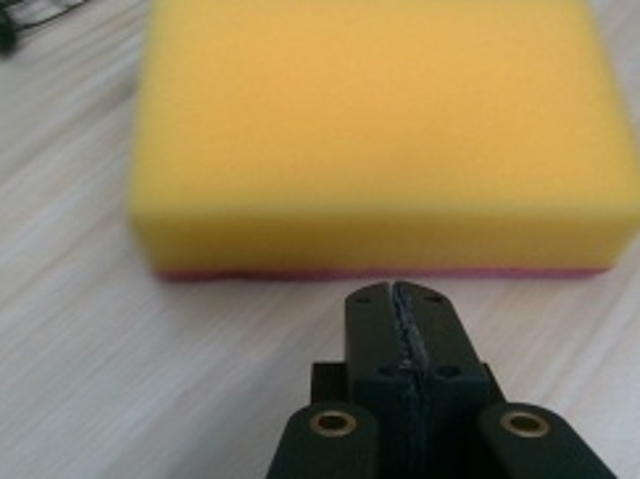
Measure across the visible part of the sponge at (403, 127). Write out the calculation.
True span ≈ 10.9 cm
Edges: (138, 127), (628, 127)
Apparent span = 628 − 138 = 490 px
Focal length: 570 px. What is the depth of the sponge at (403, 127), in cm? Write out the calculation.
Distance = focal length × true span ÷ apparent span = 570 × 10.9 ÷ 490 = 12.7 cm
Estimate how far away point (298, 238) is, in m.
0.123
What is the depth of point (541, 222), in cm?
12.2
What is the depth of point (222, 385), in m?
0.126
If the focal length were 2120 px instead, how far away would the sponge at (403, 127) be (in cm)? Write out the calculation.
Distance = focal length × true span ÷ apparent span = 2120 × 10.9 ÷ 490 = 47.2 cm
